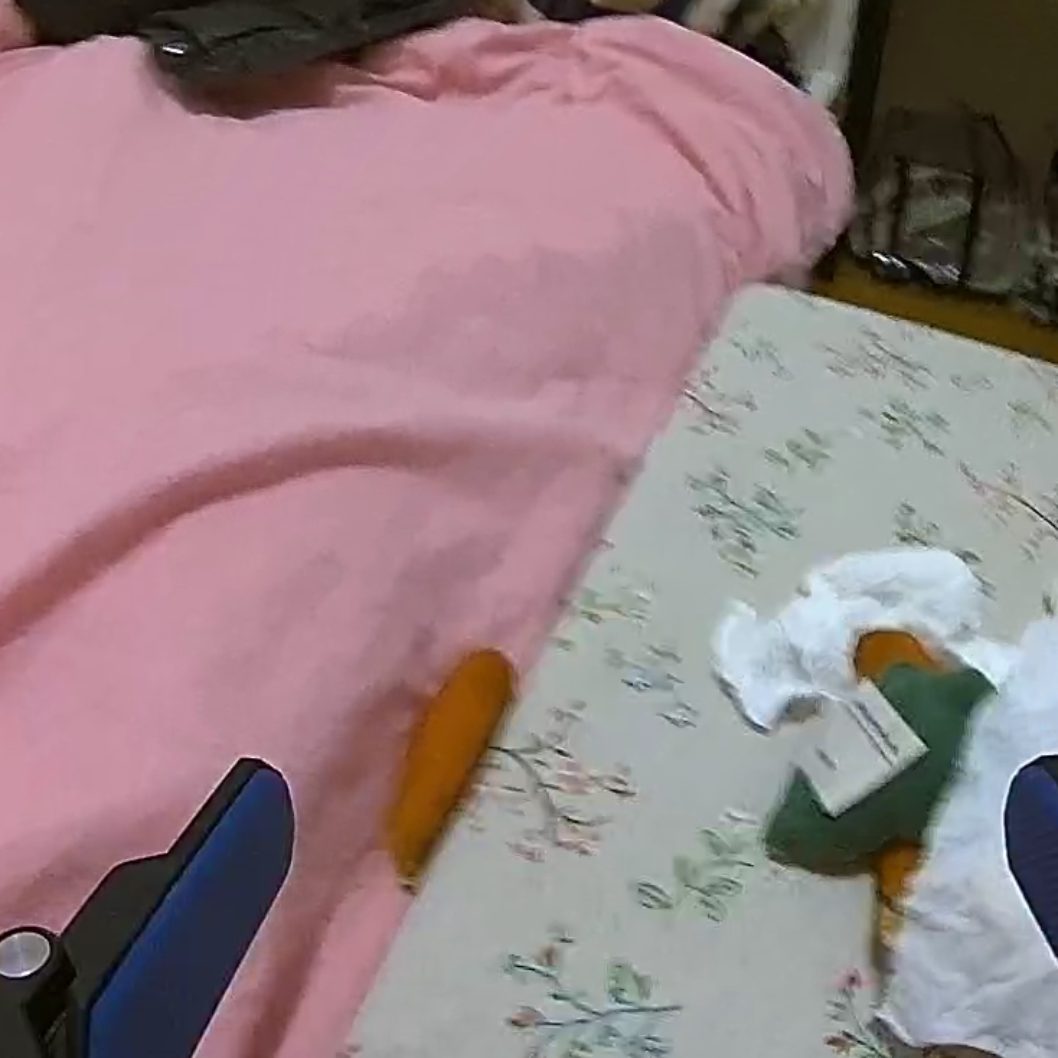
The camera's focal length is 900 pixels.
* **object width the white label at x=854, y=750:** 3.1 cm
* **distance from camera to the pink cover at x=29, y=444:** 23.1 cm
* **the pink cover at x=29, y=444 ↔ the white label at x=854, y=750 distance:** 26.4 cm
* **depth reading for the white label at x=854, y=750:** 23.4 cm
